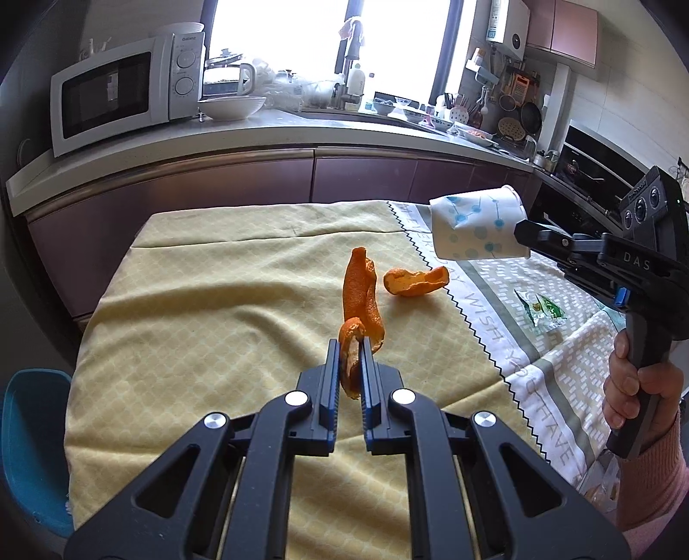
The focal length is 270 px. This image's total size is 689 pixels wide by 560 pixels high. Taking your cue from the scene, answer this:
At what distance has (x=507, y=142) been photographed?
4.613 feet

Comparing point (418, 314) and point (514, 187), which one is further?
point (514, 187)

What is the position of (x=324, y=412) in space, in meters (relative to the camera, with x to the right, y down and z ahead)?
(-0.007, 0.042, 0.076)

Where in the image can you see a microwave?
(116, 94)

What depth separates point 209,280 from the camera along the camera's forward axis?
0.224 m

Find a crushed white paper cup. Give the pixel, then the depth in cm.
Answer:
(473, 228), 18.1 cm

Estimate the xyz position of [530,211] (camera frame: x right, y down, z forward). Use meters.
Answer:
(1.107, -0.409, 1.289)

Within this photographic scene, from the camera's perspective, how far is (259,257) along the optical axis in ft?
0.890

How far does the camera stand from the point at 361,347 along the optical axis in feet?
0.395

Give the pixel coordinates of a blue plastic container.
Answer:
(30, 443)

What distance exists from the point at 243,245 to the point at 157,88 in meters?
0.533

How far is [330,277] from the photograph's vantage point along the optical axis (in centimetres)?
26.9

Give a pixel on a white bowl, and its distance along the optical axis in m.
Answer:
(232, 106), 0.499 m

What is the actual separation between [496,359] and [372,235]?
0.693 feet

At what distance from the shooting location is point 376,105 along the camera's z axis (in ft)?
3.542

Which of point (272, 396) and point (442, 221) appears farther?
point (442, 221)

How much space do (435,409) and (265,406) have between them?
0.177 feet

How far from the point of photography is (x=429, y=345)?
22.2 cm

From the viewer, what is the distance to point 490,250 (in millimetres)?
179

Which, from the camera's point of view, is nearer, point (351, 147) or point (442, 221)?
point (442, 221)

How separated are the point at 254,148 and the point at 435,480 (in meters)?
0.578

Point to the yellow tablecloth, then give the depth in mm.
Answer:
(215,301), 212 mm
